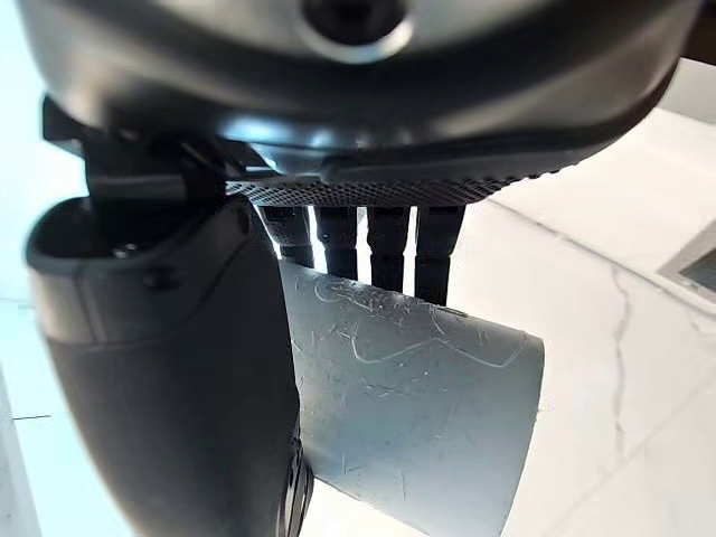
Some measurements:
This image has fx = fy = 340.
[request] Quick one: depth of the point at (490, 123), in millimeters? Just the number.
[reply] 54
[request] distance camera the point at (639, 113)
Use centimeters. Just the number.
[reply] 6
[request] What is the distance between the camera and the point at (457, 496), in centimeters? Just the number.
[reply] 8
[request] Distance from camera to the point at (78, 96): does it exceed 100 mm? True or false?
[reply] false
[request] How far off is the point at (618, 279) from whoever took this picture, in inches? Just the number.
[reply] 19
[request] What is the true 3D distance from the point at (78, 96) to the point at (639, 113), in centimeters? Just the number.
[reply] 9
